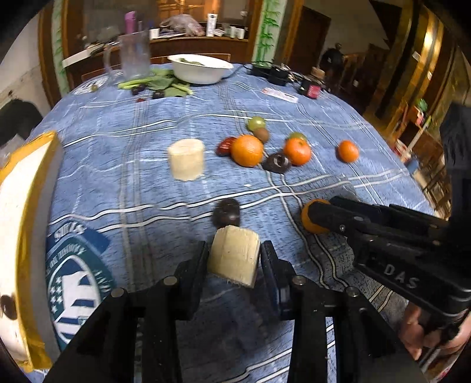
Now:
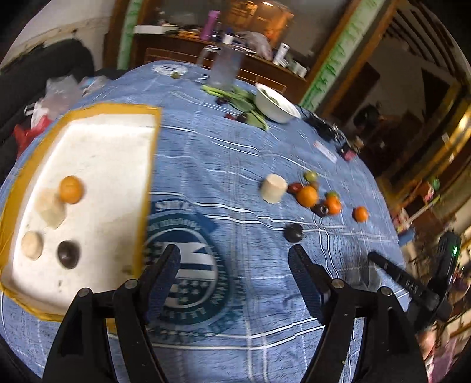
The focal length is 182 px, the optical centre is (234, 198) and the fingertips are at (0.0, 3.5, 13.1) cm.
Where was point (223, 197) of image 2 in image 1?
[109, 200]
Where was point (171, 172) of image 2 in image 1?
[68, 192]
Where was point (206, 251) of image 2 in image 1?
[89, 280]
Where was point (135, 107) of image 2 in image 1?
[36, 140]
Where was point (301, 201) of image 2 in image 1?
[239, 161]
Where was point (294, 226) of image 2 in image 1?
[221, 205]
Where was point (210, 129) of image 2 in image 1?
[115, 124]
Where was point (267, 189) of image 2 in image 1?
[172, 163]
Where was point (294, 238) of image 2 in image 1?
[228, 223]
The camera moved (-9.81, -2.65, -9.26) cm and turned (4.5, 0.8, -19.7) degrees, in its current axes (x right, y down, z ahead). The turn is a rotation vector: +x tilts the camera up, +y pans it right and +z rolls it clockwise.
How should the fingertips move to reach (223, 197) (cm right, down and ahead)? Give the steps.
In image 1: (109, 200)
Lens distortion: too large to triangulate
Depth by eye ≈ 24.2 cm
Right of the camera = (x - centre x) * depth / focal length = (223 - 234) * 24.2 / 182 = -1.5 cm
Down from the camera = (y - centre y) * depth / focal length = (197 - 198) * 24.2 / 182 = -0.1 cm
From the fingertips = (right, down, depth) - fingertips = (-1.5, -0.1, 24.2) - (0.0, 3.5, 13.1) = (-1.5, -3.6, 11.1) cm
Between the fingers? no
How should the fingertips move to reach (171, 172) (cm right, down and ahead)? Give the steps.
In image 1: (68, 192)
Lens distortion: too large to triangulate
Depth by eye ≈ 23.6 cm
Right of the camera ≈ -8.7 cm
Down from the camera ≈ -3.5 cm
From the fingertips = (right, down, depth) - fingertips = (-8.7, -3.5, 23.6) - (0.0, 3.5, 13.1) = (-8.7, -7.0, 10.5) cm
Between the fingers? no
